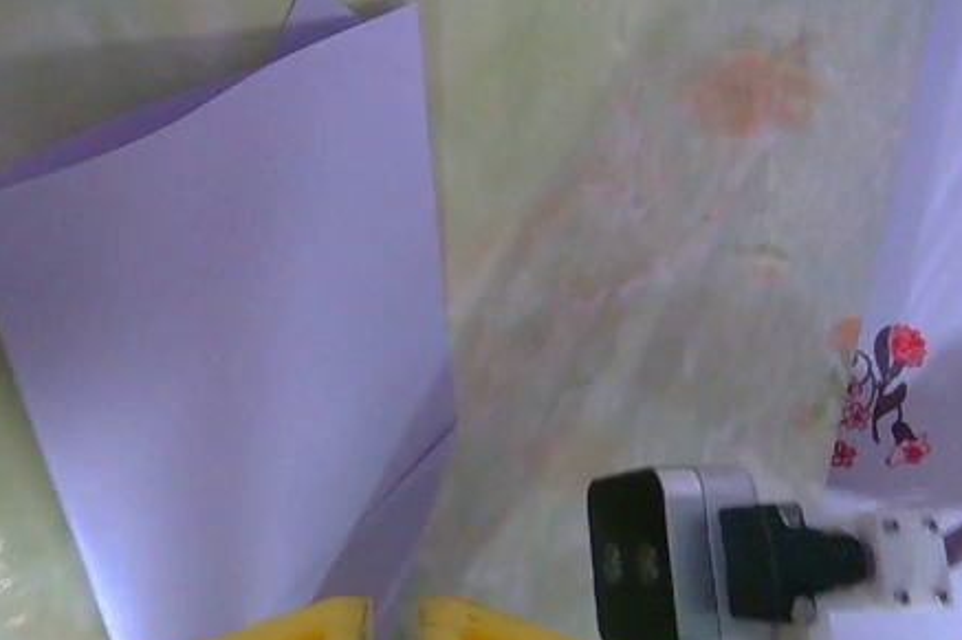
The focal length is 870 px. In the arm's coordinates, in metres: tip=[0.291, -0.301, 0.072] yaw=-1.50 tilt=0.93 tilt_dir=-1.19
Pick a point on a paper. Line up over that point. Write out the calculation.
Paper: pixel (210, 271)
Going straight down, the gripper lands at: (92, 447)
Error right in the image: about 0.024 m
Error up in the image: about 0.023 m
Image right, in the arm's axes = (cos(yaw), sin(yaw)) = (cos(-1.50), sin(-1.50)) = (0.071, -0.997)
Image up, in the arm's axes = (-sin(yaw), cos(yaw)) = (0.997, 0.071)
Move = error right * image right + error up * image up = 0.024 * (0.071, -0.997) + 0.023 * (0.997, 0.071) = (0.025, -0.022) m
Target = tip + move = (0.291, -0.301) + (0.025, -0.022) = (0.316, -0.323) m
Length of the move = sqrt(0.025^2 + (-0.022)^2) = 0.033 m
Lined up to begin with (within 0.02 m)? 0.033 >= 0.02, so no
